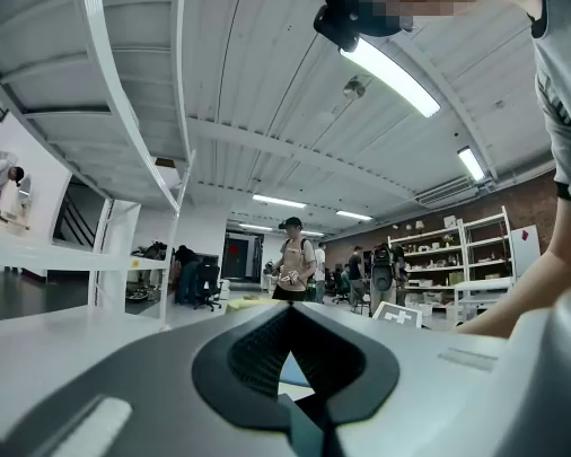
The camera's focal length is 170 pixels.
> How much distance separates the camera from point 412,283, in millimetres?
3569 millimetres
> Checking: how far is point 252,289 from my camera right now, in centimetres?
501.1 centimetres
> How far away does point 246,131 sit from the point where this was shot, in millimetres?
2149 millimetres
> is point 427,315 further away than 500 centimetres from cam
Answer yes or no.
no
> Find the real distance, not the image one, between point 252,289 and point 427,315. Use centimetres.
458.1 centimetres
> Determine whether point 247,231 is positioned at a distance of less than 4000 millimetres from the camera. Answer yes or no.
no
